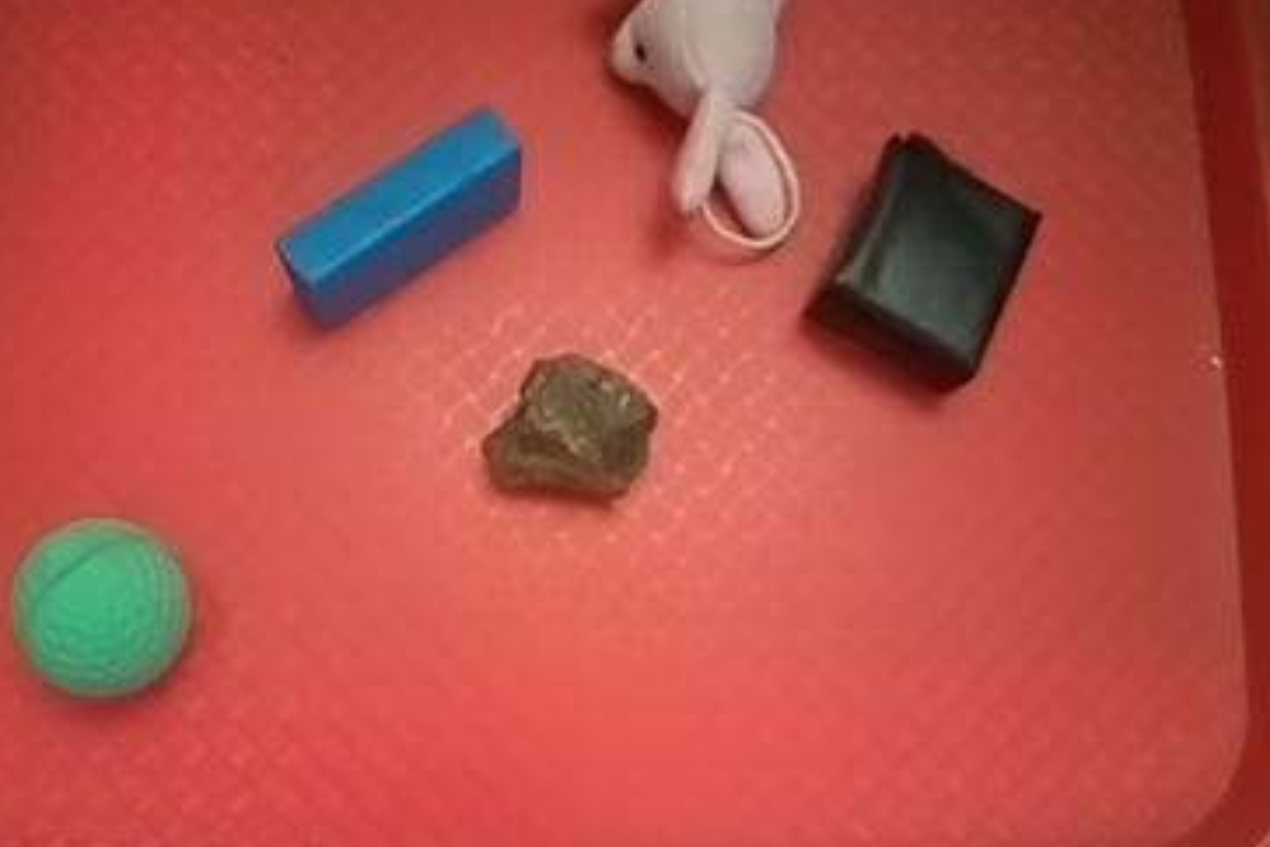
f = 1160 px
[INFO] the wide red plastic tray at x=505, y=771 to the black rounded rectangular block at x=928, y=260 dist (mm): 159
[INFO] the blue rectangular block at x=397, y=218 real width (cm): 2.6
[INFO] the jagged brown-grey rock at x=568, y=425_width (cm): 3.3
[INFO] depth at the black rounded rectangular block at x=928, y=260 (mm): 272
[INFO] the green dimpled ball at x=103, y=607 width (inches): 1.5
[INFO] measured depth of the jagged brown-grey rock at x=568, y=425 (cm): 26.1
